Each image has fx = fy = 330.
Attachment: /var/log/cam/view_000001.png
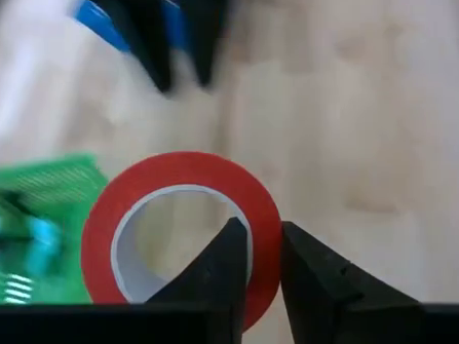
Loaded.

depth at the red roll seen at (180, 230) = 255 millimeters
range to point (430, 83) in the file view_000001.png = 243 millimeters
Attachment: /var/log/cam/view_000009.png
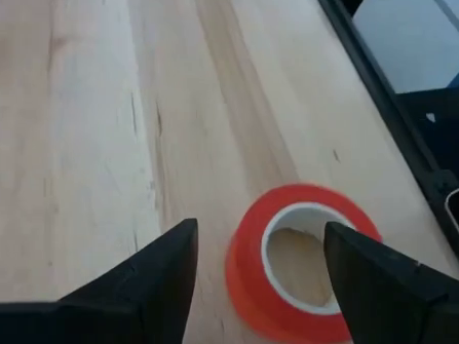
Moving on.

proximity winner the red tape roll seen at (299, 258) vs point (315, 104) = the red tape roll seen at (299, 258)
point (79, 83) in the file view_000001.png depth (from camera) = 368 millimeters
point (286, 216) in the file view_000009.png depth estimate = 136 millimeters
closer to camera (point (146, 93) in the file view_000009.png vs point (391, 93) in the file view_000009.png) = point (146, 93) in the file view_000009.png
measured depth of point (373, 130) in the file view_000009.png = 203 millimeters
